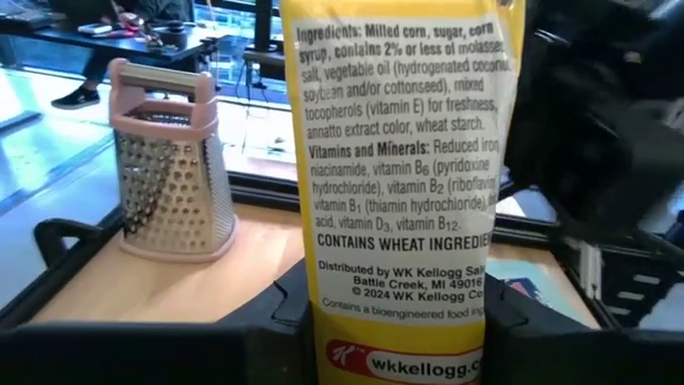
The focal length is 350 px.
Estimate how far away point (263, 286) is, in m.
0.462
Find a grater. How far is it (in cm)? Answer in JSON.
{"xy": [170, 170], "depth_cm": 42.1}
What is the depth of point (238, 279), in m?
0.464
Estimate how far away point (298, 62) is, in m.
0.062
